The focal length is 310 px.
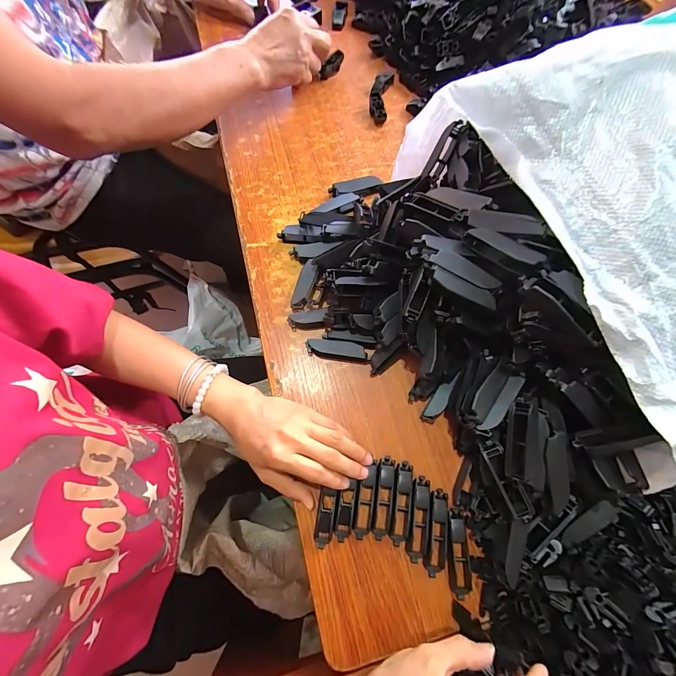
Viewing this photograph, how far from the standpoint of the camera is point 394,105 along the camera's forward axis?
49.1 centimetres

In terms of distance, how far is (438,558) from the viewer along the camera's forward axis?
0.985 ft

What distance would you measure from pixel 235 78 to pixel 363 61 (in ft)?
0.798

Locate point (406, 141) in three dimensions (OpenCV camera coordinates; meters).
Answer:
(0.075, -0.218, 0.342)

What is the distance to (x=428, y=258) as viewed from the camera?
291 mm

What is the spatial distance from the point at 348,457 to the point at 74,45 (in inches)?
26.00

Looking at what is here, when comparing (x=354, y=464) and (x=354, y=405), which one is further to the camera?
(x=354, y=405)

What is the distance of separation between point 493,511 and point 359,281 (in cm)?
25.9

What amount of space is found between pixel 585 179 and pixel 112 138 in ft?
1.558

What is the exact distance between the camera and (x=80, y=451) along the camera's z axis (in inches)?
8.19

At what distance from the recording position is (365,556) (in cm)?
30.4

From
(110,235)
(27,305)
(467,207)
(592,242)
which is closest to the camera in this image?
(27,305)

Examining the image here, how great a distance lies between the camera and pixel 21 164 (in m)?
0.444

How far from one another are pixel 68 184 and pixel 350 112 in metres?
0.466

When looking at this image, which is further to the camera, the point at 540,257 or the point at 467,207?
the point at 467,207

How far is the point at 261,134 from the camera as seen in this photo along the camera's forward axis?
1.523ft

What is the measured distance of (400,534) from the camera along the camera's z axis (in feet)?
1.013

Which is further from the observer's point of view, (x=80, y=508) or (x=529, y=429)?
(x=529, y=429)

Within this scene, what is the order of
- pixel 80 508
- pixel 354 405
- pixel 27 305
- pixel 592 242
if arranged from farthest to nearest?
pixel 354 405
pixel 592 242
pixel 27 305
pixel 80 508

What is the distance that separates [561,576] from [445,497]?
10.8 centimetres

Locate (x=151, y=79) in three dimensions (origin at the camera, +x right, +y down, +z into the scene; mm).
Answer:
(-211, -291, 348)

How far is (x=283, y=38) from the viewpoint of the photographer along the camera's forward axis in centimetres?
41.7

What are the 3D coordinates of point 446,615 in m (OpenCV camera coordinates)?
(0.101, 0.259, 0.289)
